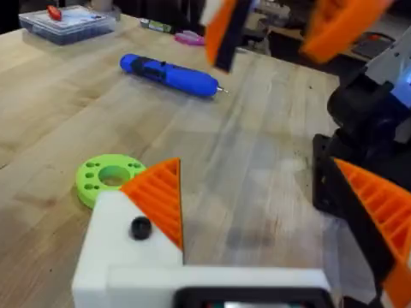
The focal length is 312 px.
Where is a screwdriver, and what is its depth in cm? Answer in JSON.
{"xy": [170, 74], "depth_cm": 60.9}
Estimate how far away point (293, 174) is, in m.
0.474
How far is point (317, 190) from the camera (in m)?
0.436
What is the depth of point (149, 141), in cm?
47.7
